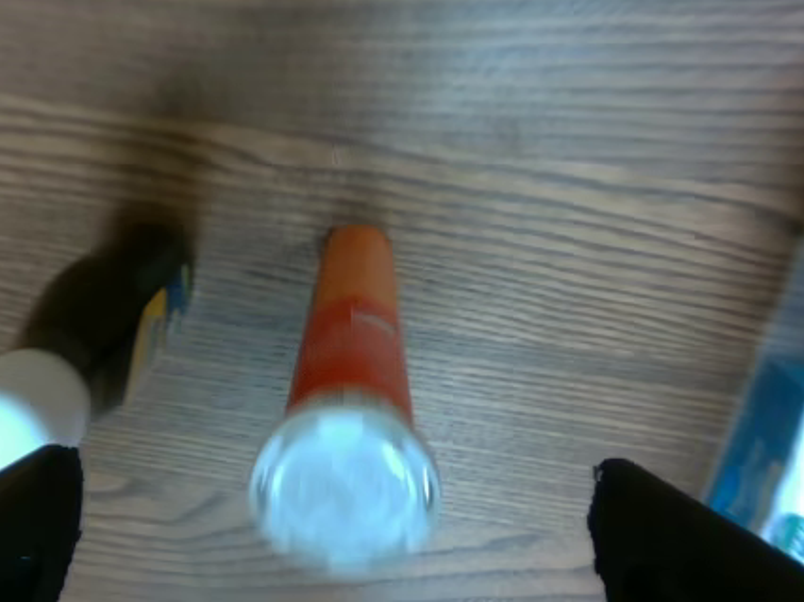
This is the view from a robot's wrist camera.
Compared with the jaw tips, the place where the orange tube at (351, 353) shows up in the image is higher.
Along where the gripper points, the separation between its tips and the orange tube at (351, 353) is 1.4 in.
